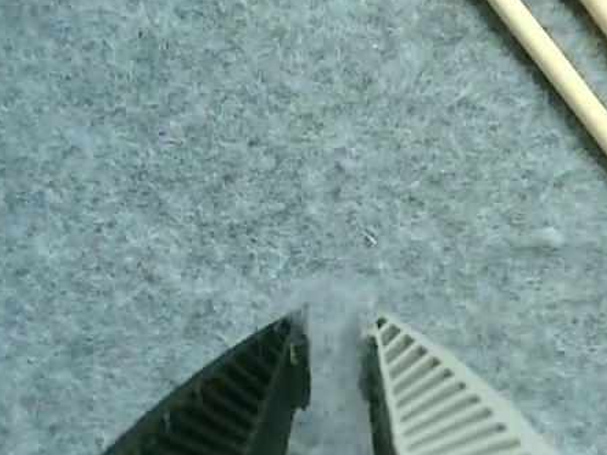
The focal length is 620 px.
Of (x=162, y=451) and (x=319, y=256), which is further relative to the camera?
(x=319, y=256)

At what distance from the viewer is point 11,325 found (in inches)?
6.49

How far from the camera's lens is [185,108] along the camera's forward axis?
0.159 metres

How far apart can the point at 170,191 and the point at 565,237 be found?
9.8 cm

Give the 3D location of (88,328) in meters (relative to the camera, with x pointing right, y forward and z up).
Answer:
(-0.055, 0.162, -0.026)

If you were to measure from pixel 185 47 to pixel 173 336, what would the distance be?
0.073 m

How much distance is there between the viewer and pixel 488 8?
0.493ft

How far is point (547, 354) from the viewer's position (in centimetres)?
14.6

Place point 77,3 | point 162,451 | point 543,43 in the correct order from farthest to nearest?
1. point 77,3
2. point 543,43
3. point 162,451

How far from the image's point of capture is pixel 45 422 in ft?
0.537

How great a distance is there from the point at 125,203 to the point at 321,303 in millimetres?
56

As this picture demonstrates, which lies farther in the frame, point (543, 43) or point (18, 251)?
point (18, 251)

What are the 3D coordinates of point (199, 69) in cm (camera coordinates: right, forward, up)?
(-2.6, 15.9, 4.0)

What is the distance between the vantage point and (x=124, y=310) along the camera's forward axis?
160 mm

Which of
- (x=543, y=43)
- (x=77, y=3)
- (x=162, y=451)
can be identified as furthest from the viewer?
(x=77, y=3)

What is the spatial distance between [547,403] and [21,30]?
16.2 cm

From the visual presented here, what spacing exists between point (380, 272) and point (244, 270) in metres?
0.034

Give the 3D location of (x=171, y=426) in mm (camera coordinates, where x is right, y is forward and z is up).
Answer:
(-20, 97, -31)

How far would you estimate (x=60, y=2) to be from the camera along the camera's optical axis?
0.164 meters

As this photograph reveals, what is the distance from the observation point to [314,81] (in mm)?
155

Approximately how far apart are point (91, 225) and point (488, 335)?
0.104m

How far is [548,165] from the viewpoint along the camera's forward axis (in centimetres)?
14.7
